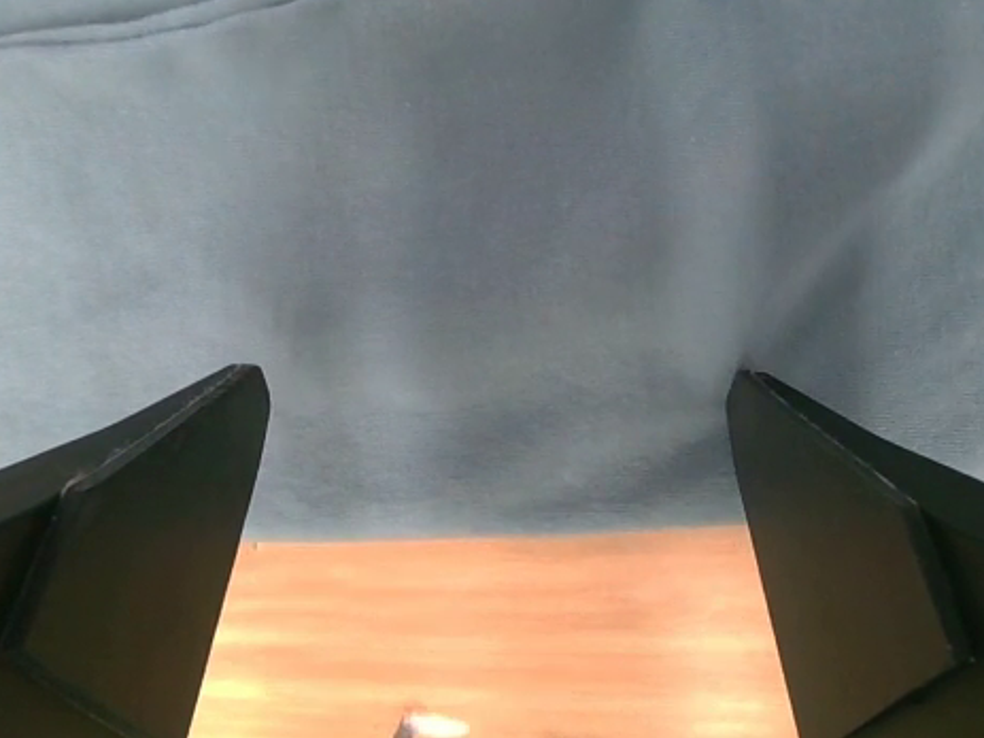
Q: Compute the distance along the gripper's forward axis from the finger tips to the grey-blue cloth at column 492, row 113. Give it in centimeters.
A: To be level with the grey-blue cloth at column 492, row 113, the gripper must still advance 3.5cm.
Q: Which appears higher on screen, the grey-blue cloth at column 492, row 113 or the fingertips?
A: In the picture, the grey-blue cloth at column 492, row 113 appears higher than the fingertips.
